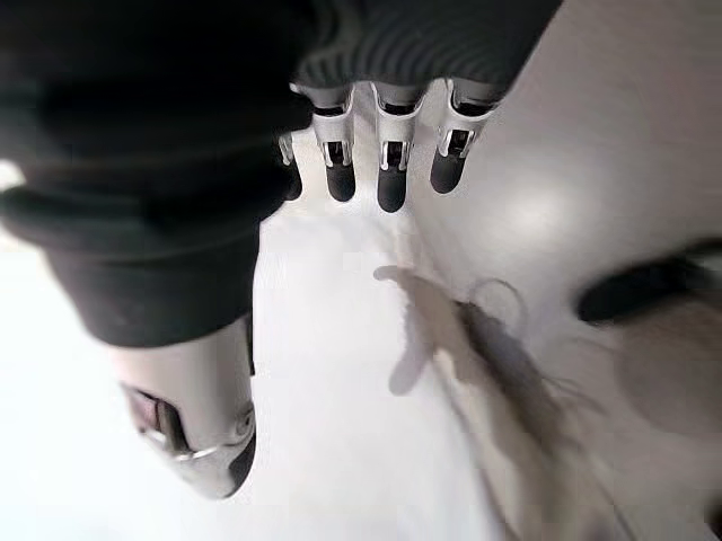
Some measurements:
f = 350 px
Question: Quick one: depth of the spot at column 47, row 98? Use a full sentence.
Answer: Along the camera's viewing axis, the spot at column 47, row 98 is 0.039 meters out.

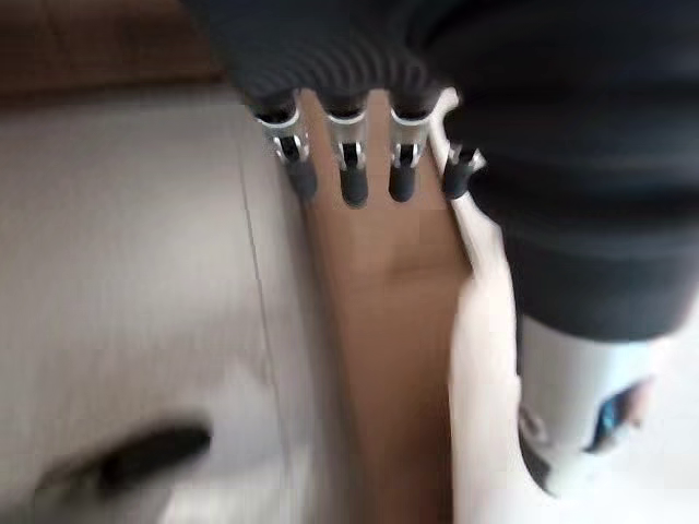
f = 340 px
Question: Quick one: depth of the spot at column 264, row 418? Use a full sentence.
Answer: Along the camera's viewing axis, the spot at column 264, row 418 is 0.515 meters out.

